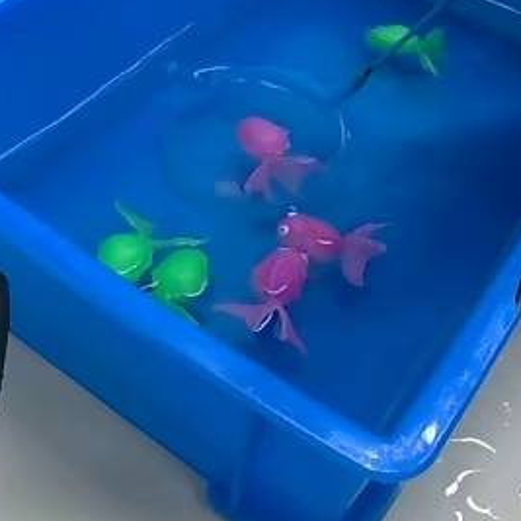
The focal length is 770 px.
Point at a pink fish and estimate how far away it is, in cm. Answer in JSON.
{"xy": [307, 235], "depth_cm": 27.3}
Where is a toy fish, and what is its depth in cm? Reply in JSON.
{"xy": [278, 278], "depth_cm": 25.7}
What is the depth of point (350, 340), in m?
0.253
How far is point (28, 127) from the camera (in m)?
0.279
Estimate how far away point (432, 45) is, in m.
0.351
